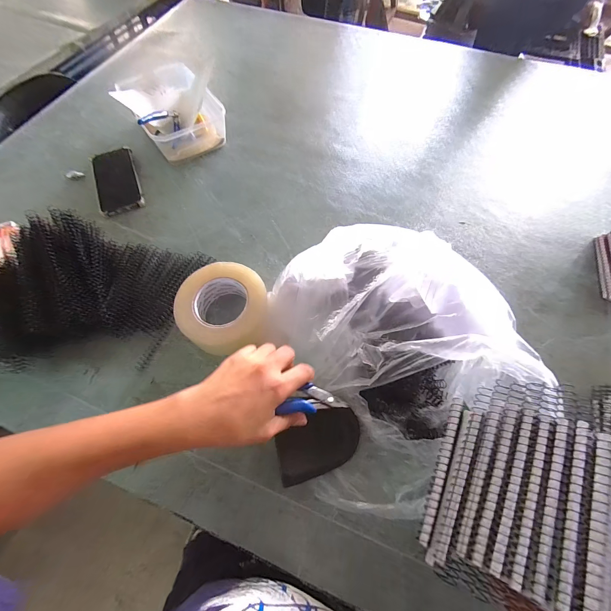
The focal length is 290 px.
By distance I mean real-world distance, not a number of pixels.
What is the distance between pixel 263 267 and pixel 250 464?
299 millimetres

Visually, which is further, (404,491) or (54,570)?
(54,570)

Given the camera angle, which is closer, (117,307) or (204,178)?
(117,307)

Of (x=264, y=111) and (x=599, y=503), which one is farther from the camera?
(x=264, y=111)

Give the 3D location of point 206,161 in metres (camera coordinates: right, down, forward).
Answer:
(-0.218, -0.316, 0.638)

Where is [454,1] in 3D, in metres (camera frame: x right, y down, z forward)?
(0.863, -1.762, 1.688)

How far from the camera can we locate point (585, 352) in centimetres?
43.4

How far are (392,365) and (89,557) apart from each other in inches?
55.48

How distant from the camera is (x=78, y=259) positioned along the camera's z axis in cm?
41.1

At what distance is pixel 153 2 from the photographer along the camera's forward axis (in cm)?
150.9

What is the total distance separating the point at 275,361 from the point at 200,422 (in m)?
0.085

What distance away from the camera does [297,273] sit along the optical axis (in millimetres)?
419

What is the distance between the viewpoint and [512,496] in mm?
229

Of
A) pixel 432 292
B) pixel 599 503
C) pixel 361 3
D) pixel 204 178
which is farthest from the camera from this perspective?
pixel 361 3

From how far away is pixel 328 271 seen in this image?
0.407 m

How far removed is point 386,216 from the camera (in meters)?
0.550

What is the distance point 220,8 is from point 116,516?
5.989 feet

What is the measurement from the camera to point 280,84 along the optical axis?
787 millimetres

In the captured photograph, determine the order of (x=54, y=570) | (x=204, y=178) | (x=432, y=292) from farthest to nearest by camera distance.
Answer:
(x=54, y=570) → (x=204, y=178) → (x=432, y=292)

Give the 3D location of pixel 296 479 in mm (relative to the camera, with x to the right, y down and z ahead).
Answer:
(-11, 209, 349)

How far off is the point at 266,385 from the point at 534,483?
0.227 metres

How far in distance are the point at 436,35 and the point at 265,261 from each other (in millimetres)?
2236

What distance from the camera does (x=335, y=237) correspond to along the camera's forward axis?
0.449 meters
